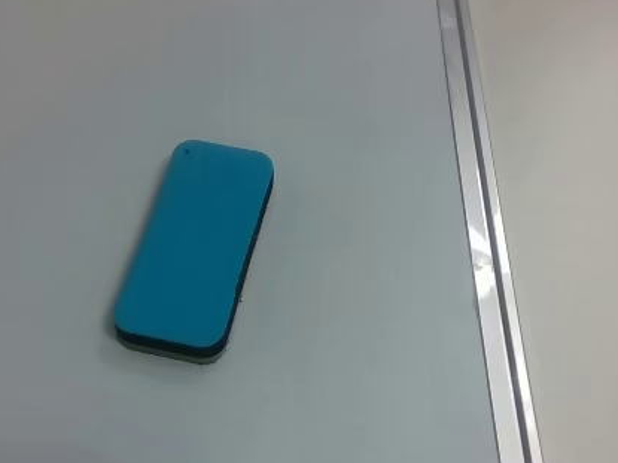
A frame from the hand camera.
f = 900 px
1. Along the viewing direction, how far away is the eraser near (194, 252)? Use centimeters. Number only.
40.2
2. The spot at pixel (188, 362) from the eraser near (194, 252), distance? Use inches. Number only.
1.9
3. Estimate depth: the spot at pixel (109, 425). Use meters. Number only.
0.380
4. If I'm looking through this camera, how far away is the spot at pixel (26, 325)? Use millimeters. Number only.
401
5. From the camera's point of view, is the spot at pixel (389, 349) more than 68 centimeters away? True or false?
false
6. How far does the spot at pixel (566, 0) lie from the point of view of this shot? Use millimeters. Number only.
560
